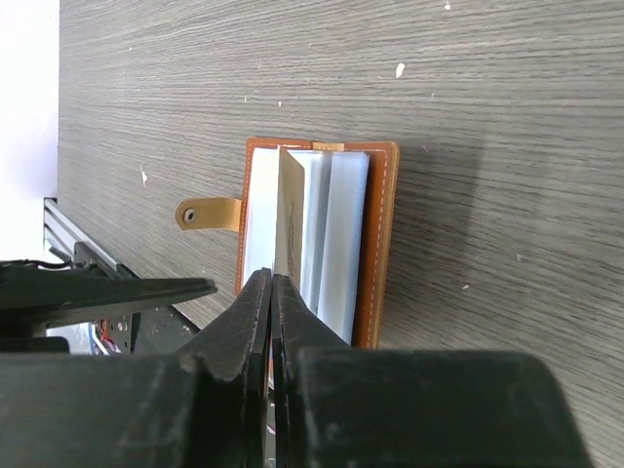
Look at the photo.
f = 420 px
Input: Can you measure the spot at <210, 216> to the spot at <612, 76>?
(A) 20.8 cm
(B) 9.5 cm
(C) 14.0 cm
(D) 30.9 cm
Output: A
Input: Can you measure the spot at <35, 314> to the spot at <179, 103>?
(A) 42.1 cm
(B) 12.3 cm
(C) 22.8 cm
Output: C
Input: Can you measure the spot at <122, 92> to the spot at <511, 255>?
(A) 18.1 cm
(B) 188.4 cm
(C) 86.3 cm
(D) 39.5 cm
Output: D
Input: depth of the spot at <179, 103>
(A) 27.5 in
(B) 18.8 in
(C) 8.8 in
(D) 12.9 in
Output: D
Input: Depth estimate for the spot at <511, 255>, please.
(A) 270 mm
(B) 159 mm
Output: B
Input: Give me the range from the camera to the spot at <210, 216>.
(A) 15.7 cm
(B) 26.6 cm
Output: B
